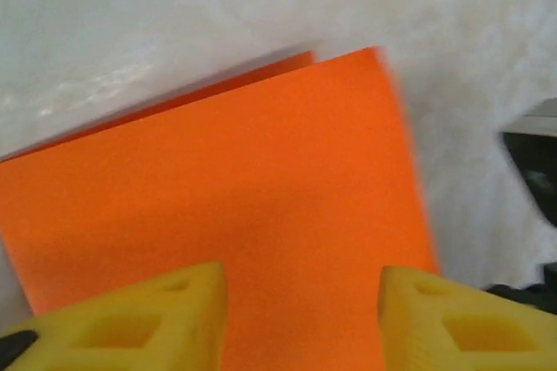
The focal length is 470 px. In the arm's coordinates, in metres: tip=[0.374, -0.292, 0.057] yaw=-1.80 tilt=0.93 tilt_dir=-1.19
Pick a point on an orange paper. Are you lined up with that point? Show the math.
Orange paper: at (166, 208)
Spot straight below the gripper: (217, 260)
Offset right in the image ≈ -0.012 m
Offset up in the image ≈ 0.014 m
Image right, in the arm's axes = (cos(yaw), sin(yaw)) = (cos(-1.80), sin(-1.80)) = (-0.227, -0.974)
Image up, in the arm's axes = (-sin(yaw), cos(yaw)) = (0.974, -0.227)
Move = offset right · image right + offset up · image up = -0.012 · (-0.227, -0.974) + 0.014 · (0.974, -0.227) = (0.016, 0.009) m
Goal = tip + move = (0.374, -0.292) + (0.016, 0.009) = (0.390, -0.283) m
Distance to move = √(0.016² + 0.009²) = 0.018 m
Lined up (within 0.02 m)? 0.018 < 0.02, so yes
